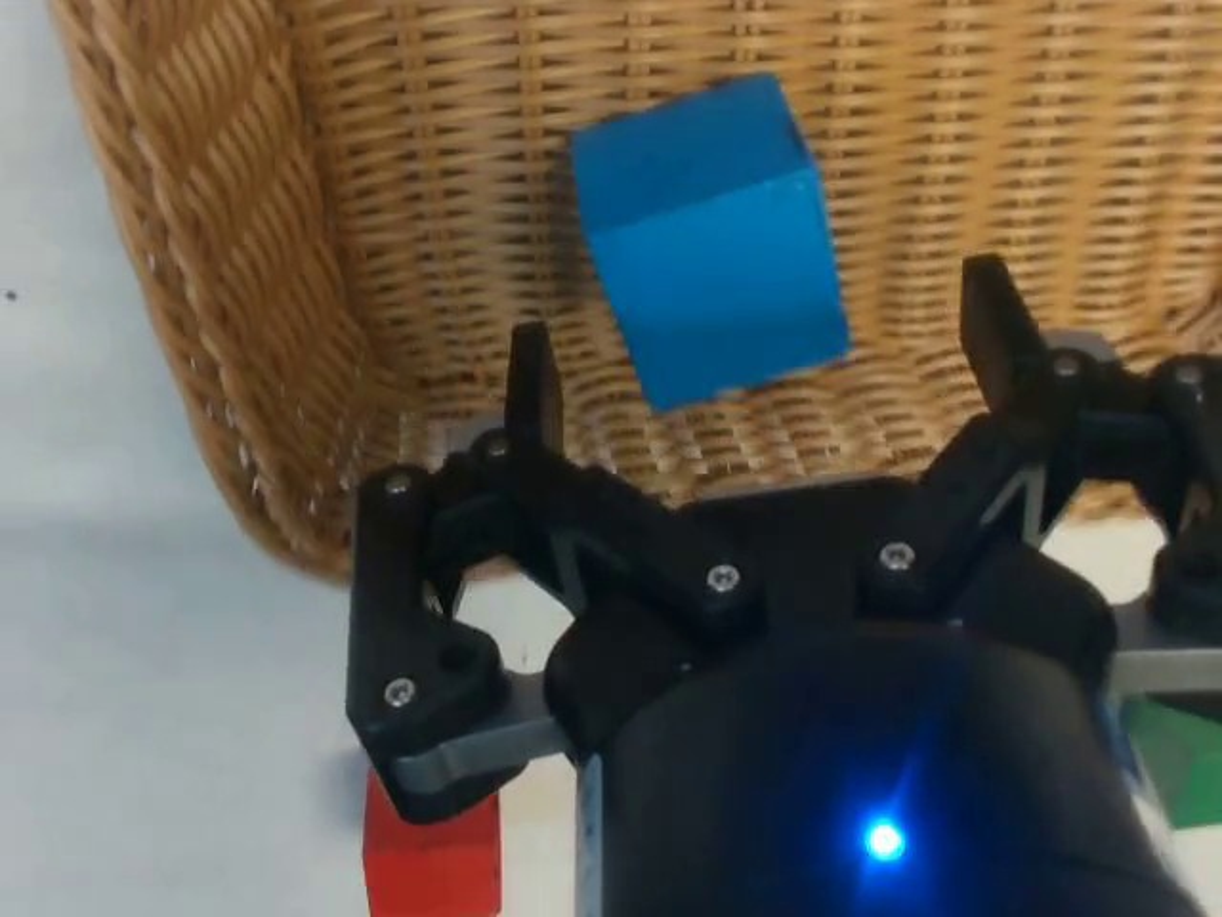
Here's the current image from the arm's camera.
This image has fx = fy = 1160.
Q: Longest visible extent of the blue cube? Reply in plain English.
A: In real life, the blue cube is about 68 millimeters long.
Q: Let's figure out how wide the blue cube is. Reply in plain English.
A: The breadth of the blue cube is about 49 millimeters.
